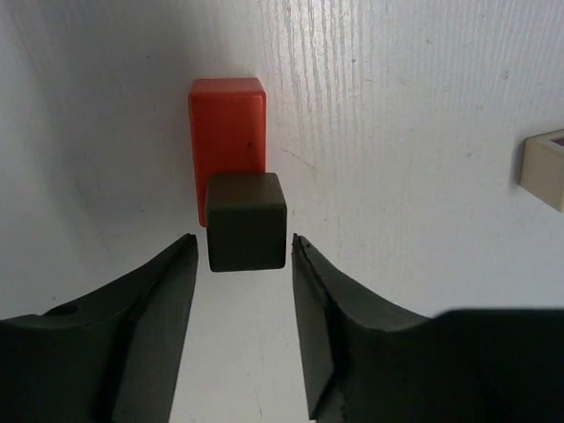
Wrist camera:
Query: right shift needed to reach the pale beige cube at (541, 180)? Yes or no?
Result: Yes
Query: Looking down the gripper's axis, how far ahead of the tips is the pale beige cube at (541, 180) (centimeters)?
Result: 4.5 centimeters
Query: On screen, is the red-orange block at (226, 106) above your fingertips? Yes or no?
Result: Yes
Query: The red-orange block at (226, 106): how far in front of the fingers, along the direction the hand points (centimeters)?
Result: 3.5 centimeters
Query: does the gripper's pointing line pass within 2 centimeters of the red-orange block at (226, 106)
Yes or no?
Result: No
